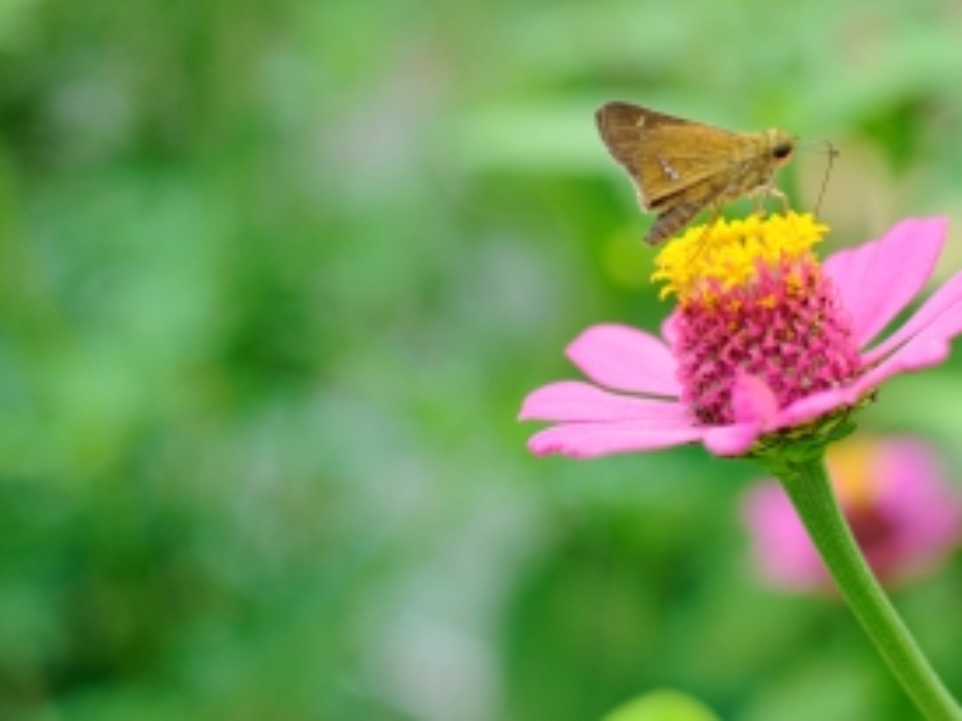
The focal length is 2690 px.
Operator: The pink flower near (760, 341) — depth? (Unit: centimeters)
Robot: 27.2
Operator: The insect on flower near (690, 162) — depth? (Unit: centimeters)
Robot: 28.9
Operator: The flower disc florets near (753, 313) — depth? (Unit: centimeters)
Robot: 27.3
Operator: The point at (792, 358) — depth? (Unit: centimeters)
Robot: 27.1
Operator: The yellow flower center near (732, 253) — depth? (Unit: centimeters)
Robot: 28.2
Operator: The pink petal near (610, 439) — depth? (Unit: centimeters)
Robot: 23.9
